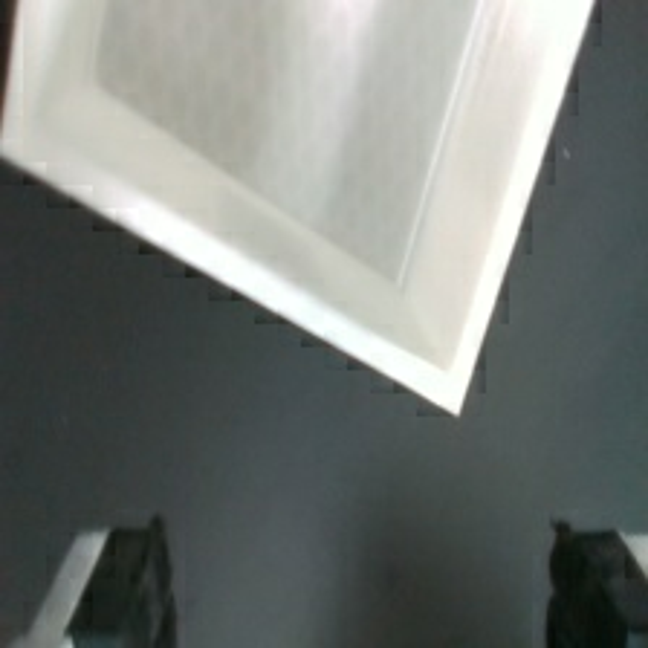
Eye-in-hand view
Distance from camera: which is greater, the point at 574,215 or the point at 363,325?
point at 574,215
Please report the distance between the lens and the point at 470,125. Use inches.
5.4
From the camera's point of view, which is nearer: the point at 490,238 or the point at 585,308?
point at 490,238
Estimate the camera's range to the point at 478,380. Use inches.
6.6
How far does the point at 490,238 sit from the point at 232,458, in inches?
3.6
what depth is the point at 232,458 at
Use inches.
6.1
